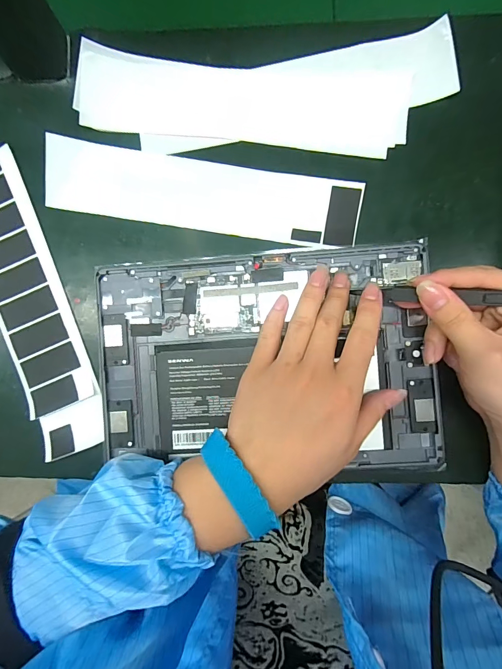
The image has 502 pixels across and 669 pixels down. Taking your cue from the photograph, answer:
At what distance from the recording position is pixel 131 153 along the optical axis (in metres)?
0.30

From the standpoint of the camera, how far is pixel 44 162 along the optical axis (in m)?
0.29

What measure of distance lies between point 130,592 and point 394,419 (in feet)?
0.67

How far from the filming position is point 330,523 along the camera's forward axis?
0.27 metres

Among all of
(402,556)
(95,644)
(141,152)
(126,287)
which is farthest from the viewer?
(141,152)

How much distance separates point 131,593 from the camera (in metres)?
0.18

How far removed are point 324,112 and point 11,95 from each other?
0.906 ft

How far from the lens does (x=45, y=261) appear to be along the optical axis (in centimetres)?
30.3

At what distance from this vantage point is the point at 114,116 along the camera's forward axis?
11.70 inches

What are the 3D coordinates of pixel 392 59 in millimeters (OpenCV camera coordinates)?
(116, -225, 284)

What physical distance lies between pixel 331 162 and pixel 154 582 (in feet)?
1.06

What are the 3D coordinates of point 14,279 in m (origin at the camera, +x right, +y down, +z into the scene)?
(-0.209, -0.048, 0.307)

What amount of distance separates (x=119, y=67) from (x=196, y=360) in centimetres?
25.6

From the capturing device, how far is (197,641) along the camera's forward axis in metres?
0.18

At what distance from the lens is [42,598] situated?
19.2 centimetres

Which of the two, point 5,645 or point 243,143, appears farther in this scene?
point 243,143

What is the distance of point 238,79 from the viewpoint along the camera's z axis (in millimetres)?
295

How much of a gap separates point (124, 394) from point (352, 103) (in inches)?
12.01

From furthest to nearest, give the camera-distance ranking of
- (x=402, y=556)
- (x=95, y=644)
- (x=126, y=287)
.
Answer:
(x=126, y=287) → (x=402, y=556) → (x=95, y=644)

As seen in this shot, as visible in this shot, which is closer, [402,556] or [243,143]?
[402,556]

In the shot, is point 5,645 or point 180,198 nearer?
point 5,645

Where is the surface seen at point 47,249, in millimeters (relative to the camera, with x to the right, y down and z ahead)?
(-179, -75, 305)
